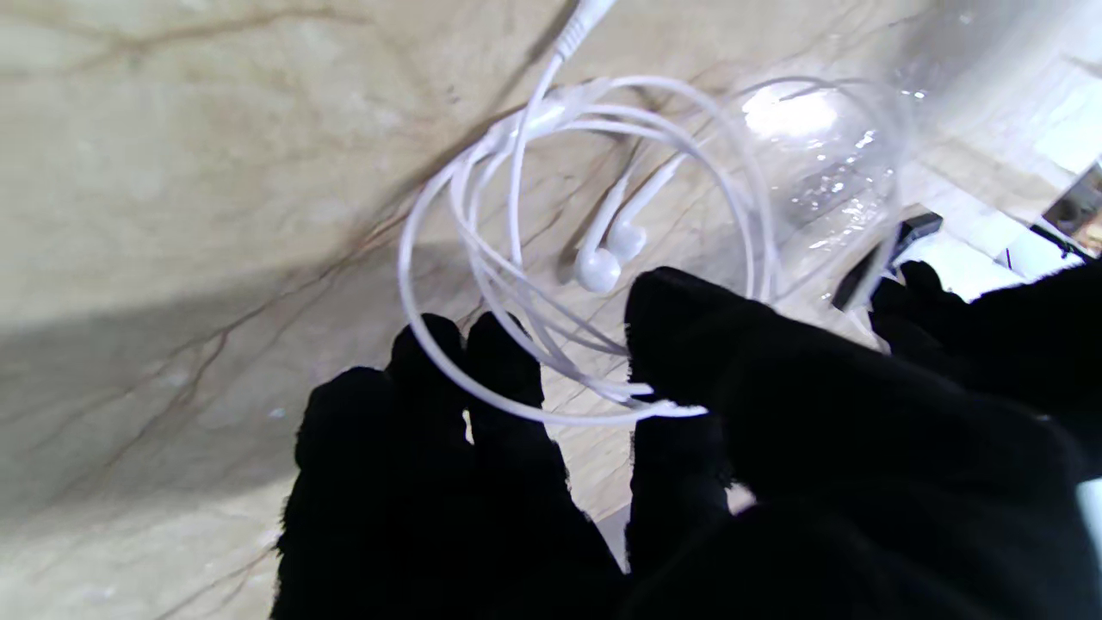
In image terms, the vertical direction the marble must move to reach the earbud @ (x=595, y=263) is down.
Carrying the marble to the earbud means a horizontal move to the right in the frame.
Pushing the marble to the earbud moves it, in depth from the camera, farther
